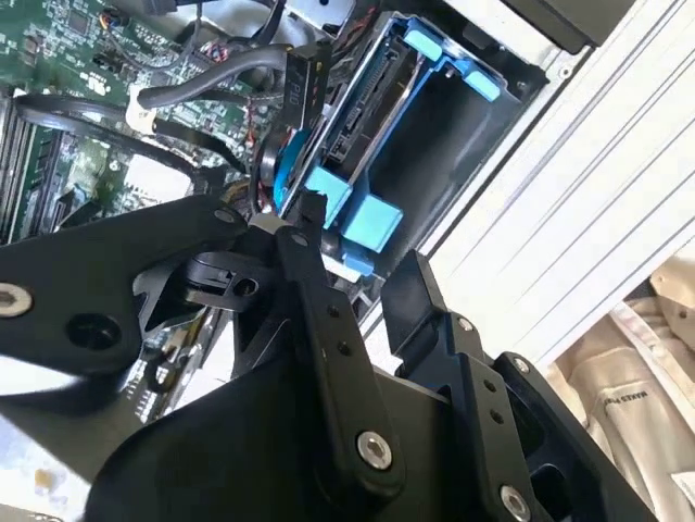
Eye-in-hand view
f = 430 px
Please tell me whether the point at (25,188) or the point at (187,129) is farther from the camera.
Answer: The more distant is the point at (25,188).
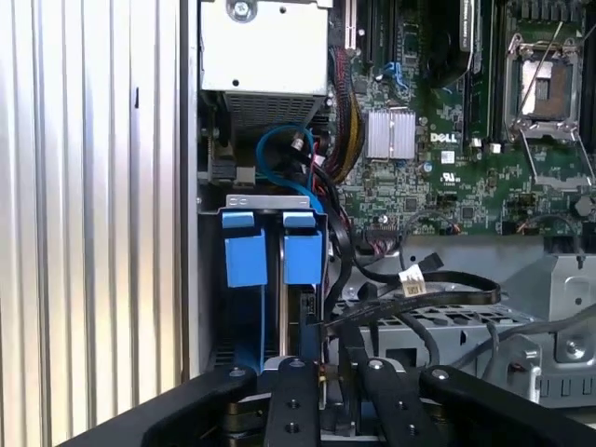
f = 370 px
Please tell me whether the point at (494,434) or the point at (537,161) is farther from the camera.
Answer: The more distant is the point at (537,161).
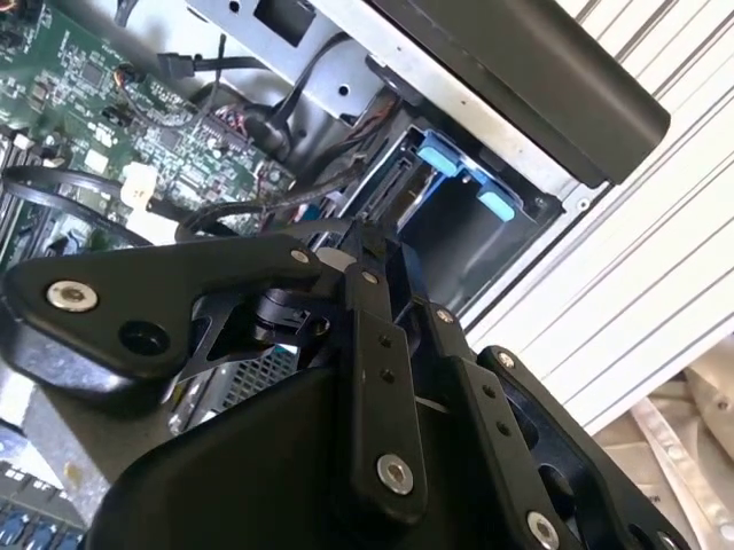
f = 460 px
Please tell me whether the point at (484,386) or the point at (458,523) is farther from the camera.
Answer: The more distant is the point at (484,386).
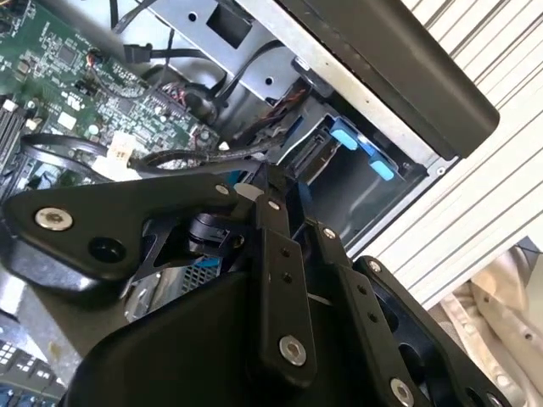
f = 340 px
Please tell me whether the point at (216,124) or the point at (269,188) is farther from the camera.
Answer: The more distant is the point at (216,124).
